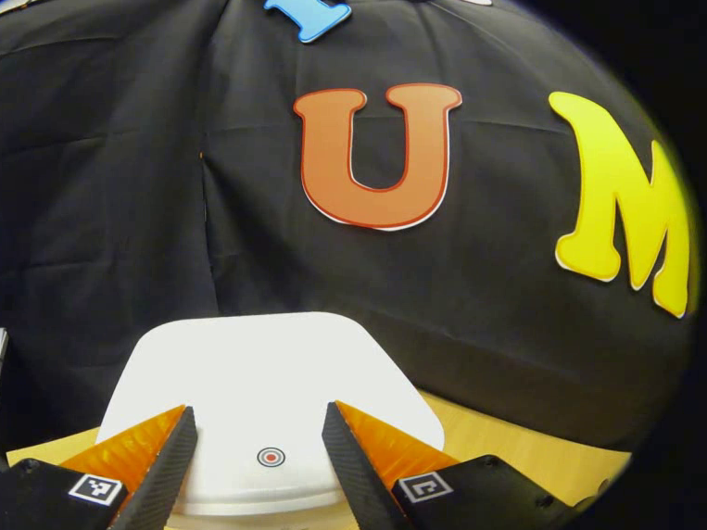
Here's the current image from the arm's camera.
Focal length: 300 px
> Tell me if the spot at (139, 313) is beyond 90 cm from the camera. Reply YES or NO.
NO.
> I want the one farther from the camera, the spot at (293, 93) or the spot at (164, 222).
The spot at (164, 222).
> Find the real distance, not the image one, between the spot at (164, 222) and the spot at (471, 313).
67.6 cm.
